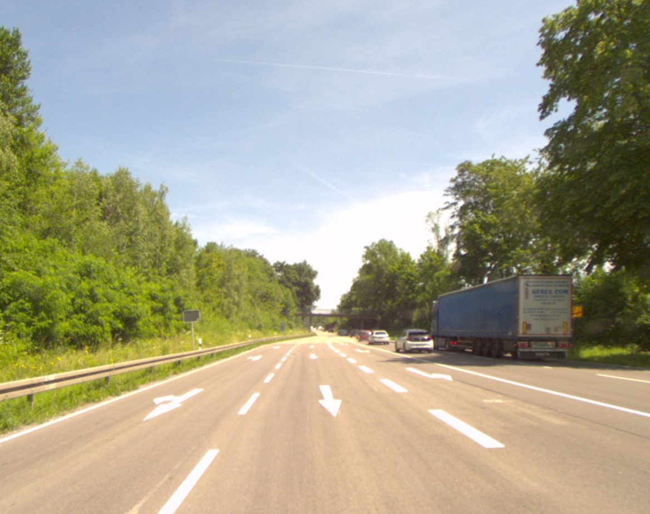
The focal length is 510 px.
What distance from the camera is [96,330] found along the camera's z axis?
70.0ft

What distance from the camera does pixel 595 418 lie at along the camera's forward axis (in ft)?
29.4

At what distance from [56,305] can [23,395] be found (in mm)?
11108

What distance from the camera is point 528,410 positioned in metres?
9.90

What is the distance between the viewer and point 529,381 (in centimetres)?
1550

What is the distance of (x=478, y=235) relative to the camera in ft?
161

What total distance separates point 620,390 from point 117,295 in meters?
21.8

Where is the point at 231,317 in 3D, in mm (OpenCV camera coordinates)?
(-13122, 8500, 68392)

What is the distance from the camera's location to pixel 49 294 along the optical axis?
18.4 m

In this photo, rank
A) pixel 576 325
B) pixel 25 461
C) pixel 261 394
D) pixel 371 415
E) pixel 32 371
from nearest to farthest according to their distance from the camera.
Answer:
pixel 25 461 → pixel 371 415 → pixel 261 394 → pixel 32 371 → pixel 576 325

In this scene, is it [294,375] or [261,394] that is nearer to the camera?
[261,394]

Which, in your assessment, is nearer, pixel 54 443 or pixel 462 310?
pixel 54 443

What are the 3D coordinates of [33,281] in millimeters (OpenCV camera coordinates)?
(-12336, 1027, 20405)

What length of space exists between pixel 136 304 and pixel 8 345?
31.3 feet

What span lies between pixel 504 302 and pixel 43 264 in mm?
21582

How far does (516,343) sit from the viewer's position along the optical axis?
24656 mm

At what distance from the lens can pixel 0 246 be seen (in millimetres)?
20049

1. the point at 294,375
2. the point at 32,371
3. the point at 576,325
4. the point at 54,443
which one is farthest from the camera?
the point at 576,325

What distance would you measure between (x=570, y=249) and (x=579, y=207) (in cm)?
219

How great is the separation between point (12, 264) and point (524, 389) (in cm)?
1859

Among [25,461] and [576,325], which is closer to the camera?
[25,461]

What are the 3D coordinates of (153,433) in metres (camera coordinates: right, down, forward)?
(-2.98, 3.03, 8.11)

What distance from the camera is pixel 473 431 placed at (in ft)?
26.2
